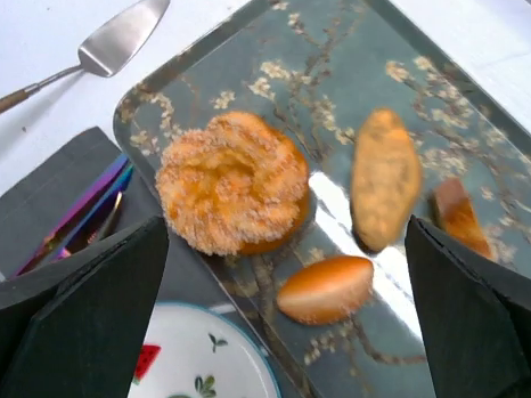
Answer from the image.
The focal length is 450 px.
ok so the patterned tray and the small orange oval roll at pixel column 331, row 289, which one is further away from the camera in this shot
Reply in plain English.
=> My answer is the patterned tray.
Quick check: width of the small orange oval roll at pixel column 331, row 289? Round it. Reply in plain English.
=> I'd say 5 centimeters.
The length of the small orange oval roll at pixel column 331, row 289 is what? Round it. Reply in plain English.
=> Estimated 8 centimeters.
